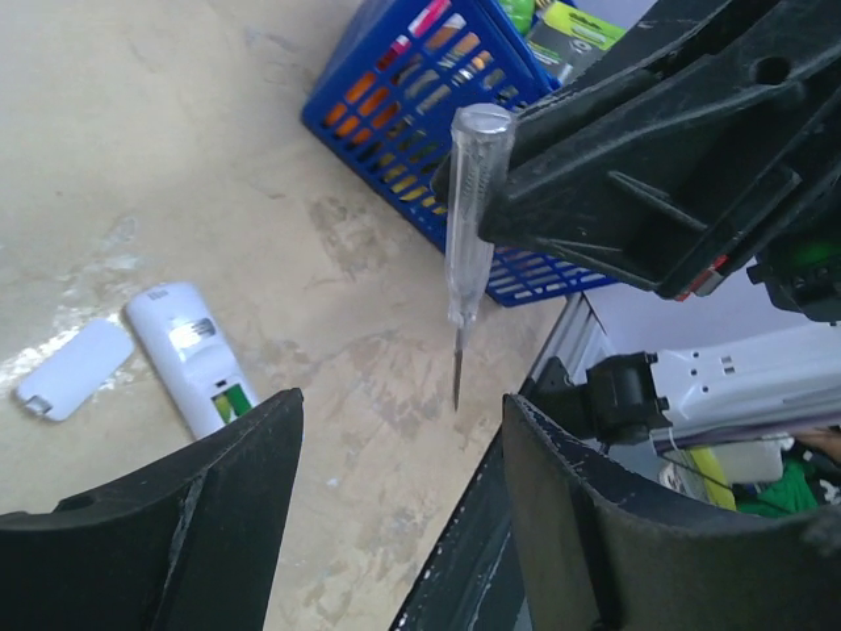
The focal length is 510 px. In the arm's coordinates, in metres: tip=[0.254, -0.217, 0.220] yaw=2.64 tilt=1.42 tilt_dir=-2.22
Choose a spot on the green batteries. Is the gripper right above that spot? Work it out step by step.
Green batteries: pixel (234, 401)
Where the gripper would land: (139, 499)
Error right in the picture ≈ 0.034 m
Error up in the picture ≈ 0.060 m
Picture right, in the arm's axes = (cos(yaw), sin(yaw)) = (cos(2.64), sin(2.64)) = (-0.877, 0.481)
Picture up, in the arm's axes = (-sin(yaw), cos(yaw)) = (-0.481, -0.877)
Move = error right × picture right + error up × picture up = 0.034 × (-0.877, 0.481) + 0.060 × (-0.481, -0.877) = (-0.059, -0.036) m
Goal = tip + move = (0.254, -0.217) + (-0.059, -0.036) = (0.195, -0.253) m
Length of the move = √((-0.059)² + (-0.036)²) = 0.069 m
Lined up (within 0.02 m)? 0.069 ≥ 0.02, so no
